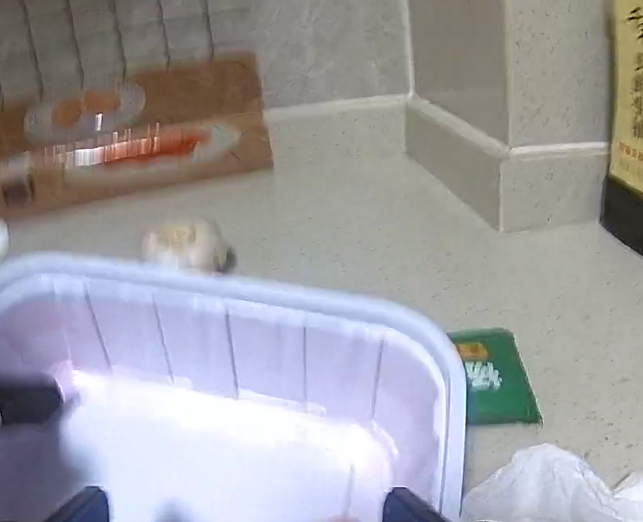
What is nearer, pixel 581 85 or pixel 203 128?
pixel 581 85

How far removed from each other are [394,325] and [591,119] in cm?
32.6

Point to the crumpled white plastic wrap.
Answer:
(626, 518)

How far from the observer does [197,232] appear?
1.228 ft

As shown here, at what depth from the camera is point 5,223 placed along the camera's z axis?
53.2 centimetres

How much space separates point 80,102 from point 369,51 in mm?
281

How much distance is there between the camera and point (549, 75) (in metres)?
0.391

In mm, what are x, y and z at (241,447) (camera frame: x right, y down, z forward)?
(-26, 62, 191)

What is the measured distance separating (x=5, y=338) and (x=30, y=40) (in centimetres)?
40.3

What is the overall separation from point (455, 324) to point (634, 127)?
0.196m

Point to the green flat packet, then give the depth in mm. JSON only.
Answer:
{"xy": [495, 379], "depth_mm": 255}

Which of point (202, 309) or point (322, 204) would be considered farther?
point (322, 204)

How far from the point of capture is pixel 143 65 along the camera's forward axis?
20.35 inches

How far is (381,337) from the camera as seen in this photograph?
0.175m

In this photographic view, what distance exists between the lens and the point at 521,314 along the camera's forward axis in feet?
1.076

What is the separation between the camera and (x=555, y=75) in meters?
0.392

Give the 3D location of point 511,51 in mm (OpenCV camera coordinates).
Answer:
(134, -149, 381)

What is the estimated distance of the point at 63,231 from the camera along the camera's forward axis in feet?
1.633

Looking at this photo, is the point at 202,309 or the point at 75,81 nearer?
the point at 202,309
